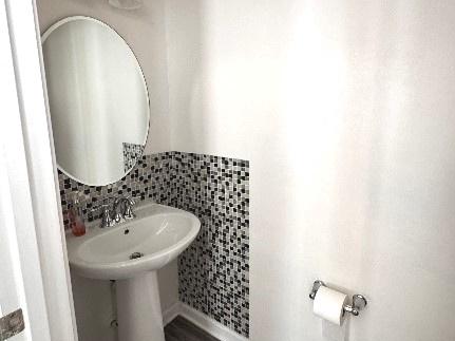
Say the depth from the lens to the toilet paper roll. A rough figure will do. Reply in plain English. 112 cm, roughly.
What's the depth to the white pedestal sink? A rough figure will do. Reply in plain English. 121 cm, roughly.
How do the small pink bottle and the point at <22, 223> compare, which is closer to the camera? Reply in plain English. The point at <22, 223> is the nearer one.
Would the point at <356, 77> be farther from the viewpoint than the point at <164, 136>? no
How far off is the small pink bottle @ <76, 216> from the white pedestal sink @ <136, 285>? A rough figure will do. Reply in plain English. Around 33 cm.
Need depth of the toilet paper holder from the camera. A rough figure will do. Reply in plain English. 113 cm or so.
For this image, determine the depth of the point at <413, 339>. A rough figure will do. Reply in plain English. 106 cm, roughly.
